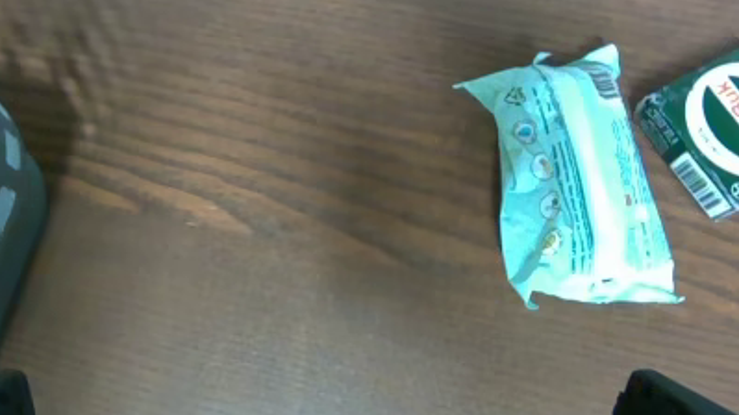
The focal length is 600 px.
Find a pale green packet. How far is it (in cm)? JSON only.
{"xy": [586, 251], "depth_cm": 24.7}
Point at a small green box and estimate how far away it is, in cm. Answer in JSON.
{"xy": [738, 126], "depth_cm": 26.6}
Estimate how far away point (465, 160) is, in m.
0.30
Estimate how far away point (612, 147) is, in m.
0.26
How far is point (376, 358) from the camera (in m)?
0.28
